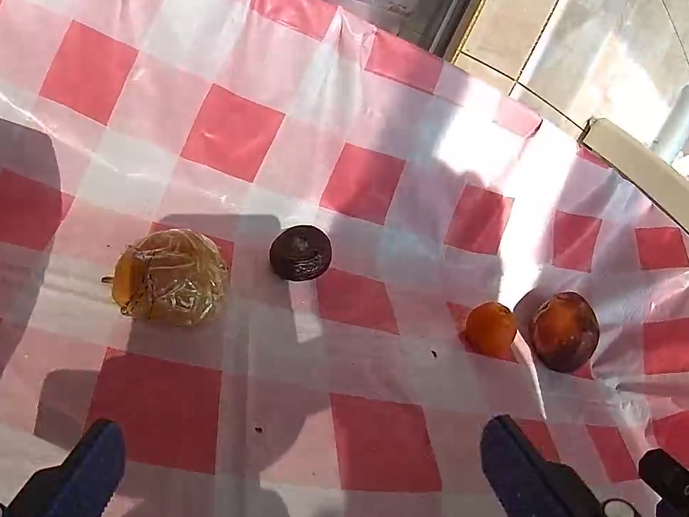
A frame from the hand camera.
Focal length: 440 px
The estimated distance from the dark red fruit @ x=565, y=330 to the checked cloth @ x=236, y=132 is 288 millimeters.
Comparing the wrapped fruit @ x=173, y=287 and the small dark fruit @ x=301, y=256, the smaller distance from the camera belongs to the wrapped fruit.
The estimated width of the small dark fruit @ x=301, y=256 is 39 millimeters.
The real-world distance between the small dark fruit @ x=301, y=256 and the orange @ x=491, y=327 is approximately 142 millimeters.
